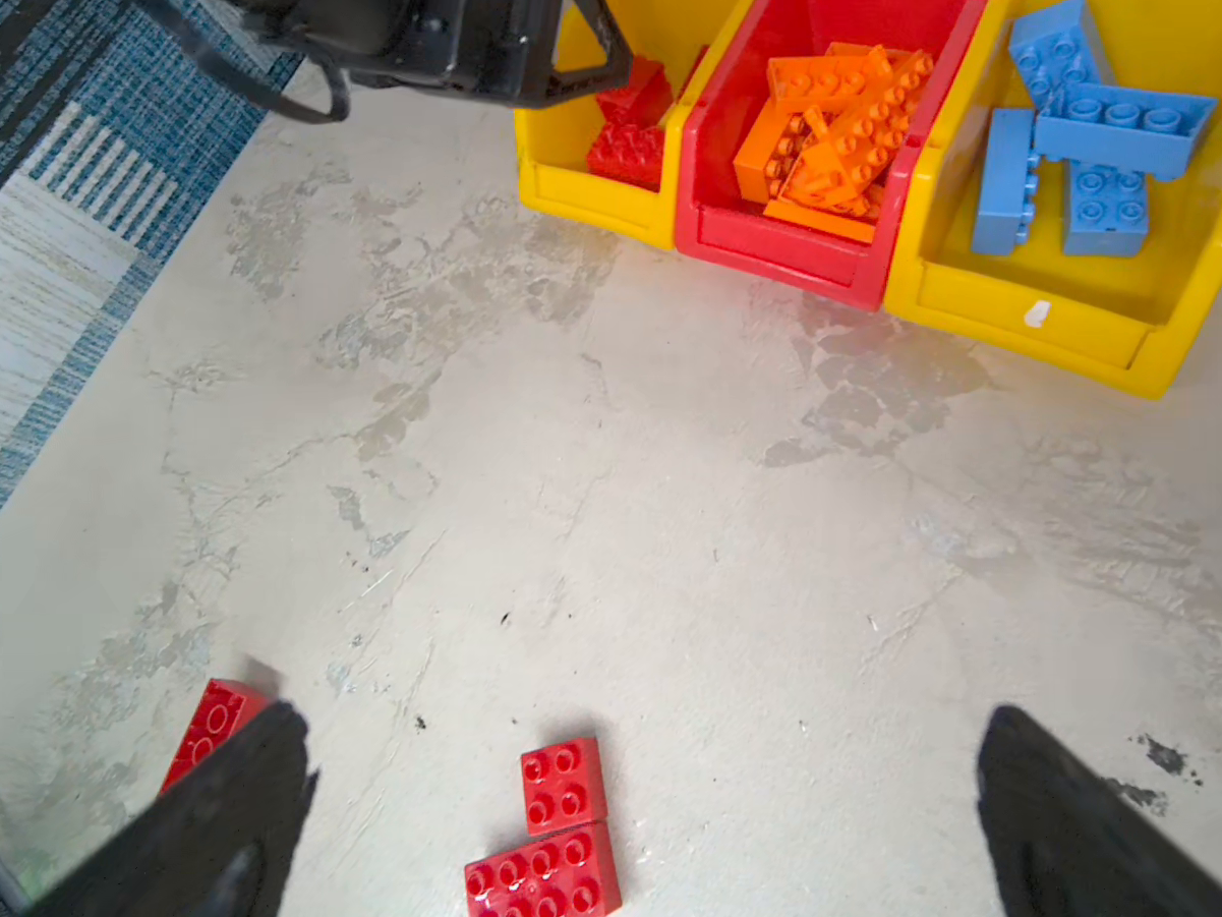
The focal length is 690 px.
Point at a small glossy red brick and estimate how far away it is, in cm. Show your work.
Location: (562, 769)
Opposite edges: (525, 793), (602, 778)
Size in the image = sqrt((602 - 525)^2 + (793 - 778)^2) = 78 px
Actual size: about 3.6 cm
Distance = focal length * actual size / size in the image = 690 * 3.6 / 78 = 31.8 cm
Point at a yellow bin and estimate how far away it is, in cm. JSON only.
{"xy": [1199, 23], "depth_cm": 32.0}
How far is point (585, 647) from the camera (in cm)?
35.0
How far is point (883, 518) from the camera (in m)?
0.33
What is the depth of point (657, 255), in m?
0.44
